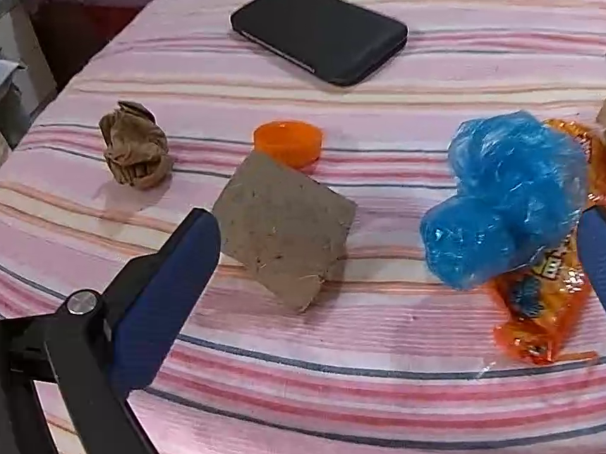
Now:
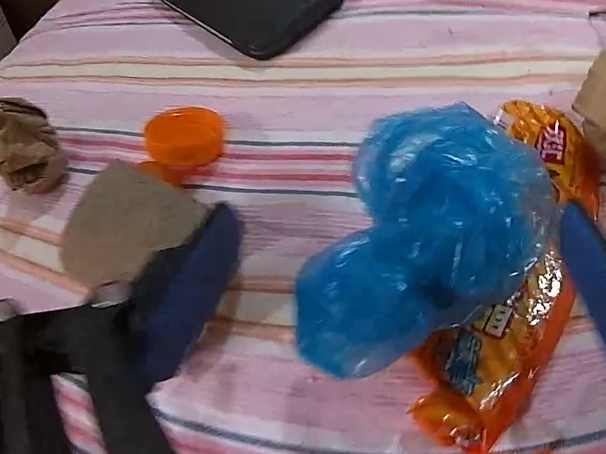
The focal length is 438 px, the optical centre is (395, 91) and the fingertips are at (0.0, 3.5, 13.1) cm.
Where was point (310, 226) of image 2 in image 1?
[399, 210]
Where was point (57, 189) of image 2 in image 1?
[160, 186]
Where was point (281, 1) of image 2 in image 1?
[355, 39]
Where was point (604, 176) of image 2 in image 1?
out of view
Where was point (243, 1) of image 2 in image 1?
[321, 37]
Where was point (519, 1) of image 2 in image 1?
[549, 43]
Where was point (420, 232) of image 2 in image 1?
[505, 191]
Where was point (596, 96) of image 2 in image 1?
out of view
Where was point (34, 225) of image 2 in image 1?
[139, 215]
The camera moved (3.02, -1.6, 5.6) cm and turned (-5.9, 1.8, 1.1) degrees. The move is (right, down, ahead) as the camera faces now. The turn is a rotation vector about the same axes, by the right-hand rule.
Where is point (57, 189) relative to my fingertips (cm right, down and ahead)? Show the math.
Match in image 1: (160, 186)
Lens distortion: too large to triangulate
Estimated depth ≈ 17.4 cm
Right of the camera ≈ -17.7 cm
Down from the camera ≈ 5.2 cm
From the fingertips = (right, down, depth) - fingertips = (-17.7, 5.2, 17.4) - (0.0, 3.5, 13.1) = (-17.7, 1.7, 4.3) cm
Is that point where the fingertips would close? no
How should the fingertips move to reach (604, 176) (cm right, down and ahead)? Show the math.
Match in image 1: out of view, so can't triangulate
Estimated depth ≈ 17.2 cm
Right of the camera ≈ 9.1 cm
Down from the camera ≈ 3.7 cm
From the fingertips = (right, down, depth) - fingertips = (9.1, 3.7, 17.2) - (0.0, 3.5, 13.1) = (9.1, 0.2, 4.1) cm
Is that point where the fingertips would close? no
